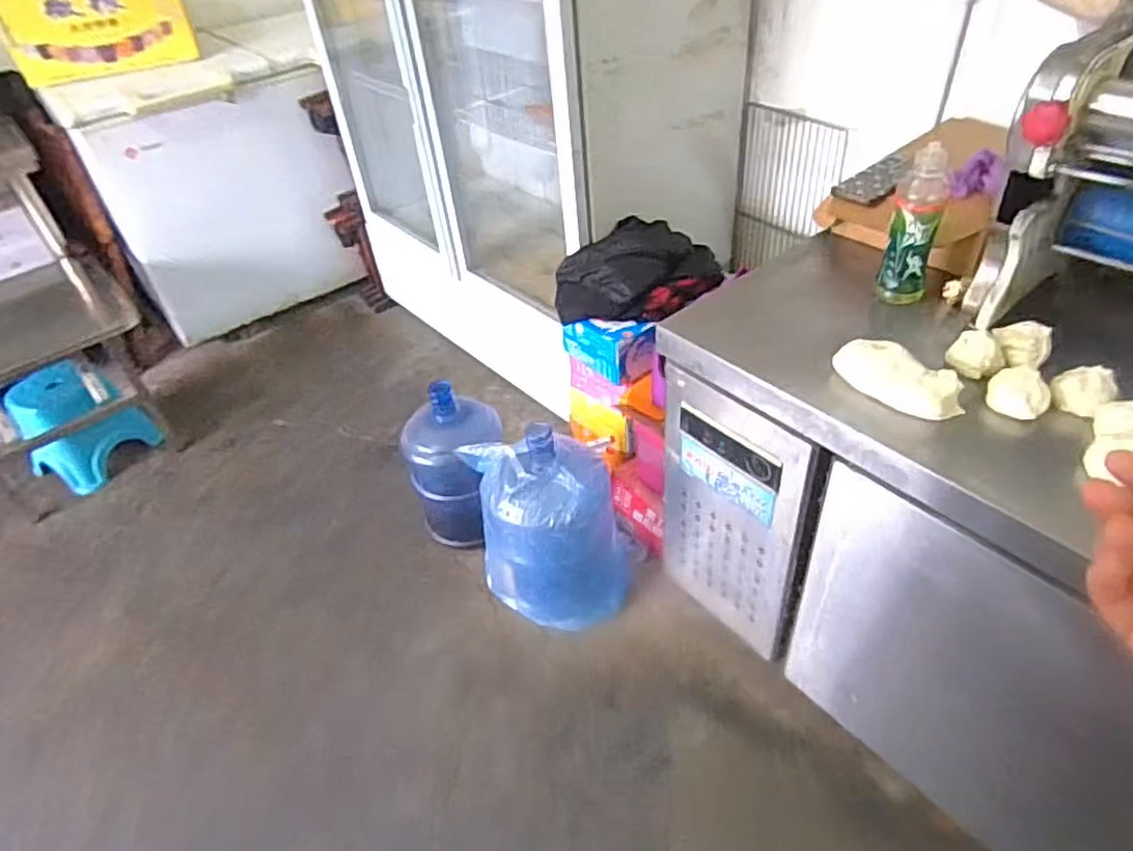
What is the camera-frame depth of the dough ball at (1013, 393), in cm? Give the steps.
Opposite edges: (984, 396), (1051, 396)
Physical size across the view ≈ 8.3 cm
Apparent size = 1051 - 984 = 67 px
Focal length ≈ 690 px
Distance = focal length × physical size / apparent size = 690 × 8.3 / 67 = 85.5 cm
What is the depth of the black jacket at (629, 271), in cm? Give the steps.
Opposite edges: (564, 326), (698, 244)
Physical size across the view ≈ 35.3 cm
Apparent size = √((698 - 564)² + (326 - 244)²) = 157 px
Distance = focal length × physical size / apparent size = 690 × 35.3 / 157 = 155.1 cm
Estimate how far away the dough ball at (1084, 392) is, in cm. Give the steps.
Opposite edges: (1050, 392), (1118, 392)
Physical size across the view ≈ 8.4 cm
Apparent size = 1118 - 1050 = 68 px
Distance = focal length × physical size / apparent size = 690 × 8.4 / 68 = 85.2 cm
